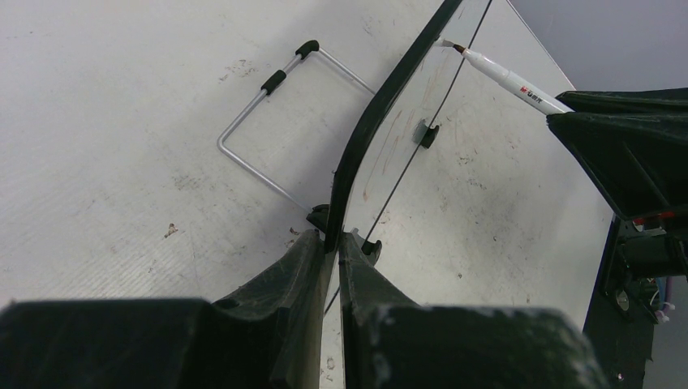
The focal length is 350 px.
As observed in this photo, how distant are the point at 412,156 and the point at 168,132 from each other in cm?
24.4

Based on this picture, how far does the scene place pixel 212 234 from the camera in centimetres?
26.5

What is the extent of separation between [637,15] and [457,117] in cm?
42.1

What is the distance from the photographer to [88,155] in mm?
241

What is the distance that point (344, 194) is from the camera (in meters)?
0.113

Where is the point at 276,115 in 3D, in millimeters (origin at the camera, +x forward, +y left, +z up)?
(321, 60, 76)

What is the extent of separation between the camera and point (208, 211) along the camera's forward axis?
26.8 centimetres

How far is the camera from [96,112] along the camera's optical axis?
25.1 cm

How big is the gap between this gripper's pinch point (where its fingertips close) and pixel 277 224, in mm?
150

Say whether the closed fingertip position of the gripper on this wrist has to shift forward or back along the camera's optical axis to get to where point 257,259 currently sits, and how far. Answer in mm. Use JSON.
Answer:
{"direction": "forward", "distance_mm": 126}

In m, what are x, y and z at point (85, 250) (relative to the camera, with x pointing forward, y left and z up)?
(0.225, 0.166, -0.034)

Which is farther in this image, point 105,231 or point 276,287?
point 105,231

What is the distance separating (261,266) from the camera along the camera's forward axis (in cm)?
27.6

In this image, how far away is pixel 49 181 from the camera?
226 millimetres

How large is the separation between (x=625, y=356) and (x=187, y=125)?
0.601 meters

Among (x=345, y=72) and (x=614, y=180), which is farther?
(x=345, y=72)

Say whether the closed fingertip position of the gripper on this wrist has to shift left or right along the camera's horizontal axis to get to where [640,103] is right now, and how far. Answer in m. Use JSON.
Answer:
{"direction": "right", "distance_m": 0.177}

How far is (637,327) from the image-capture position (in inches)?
19.71

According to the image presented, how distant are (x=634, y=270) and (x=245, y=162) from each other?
1.861ft

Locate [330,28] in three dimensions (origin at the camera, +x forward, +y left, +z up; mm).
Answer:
(385, 13, 188)

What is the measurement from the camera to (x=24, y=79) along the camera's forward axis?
0.774 ft

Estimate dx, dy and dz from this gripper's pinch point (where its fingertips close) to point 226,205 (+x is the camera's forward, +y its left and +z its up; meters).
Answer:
(0.127, 0.086, 0.012)

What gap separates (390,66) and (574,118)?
25.1 cm

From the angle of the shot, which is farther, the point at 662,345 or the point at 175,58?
the point at 662,345

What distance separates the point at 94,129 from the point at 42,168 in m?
0.041

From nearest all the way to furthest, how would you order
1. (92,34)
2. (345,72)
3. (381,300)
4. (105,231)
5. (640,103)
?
(381,300) < (640,103) < (105,231) < (92,34) < (345,72)

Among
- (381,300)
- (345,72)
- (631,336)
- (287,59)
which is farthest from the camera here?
(631,336)
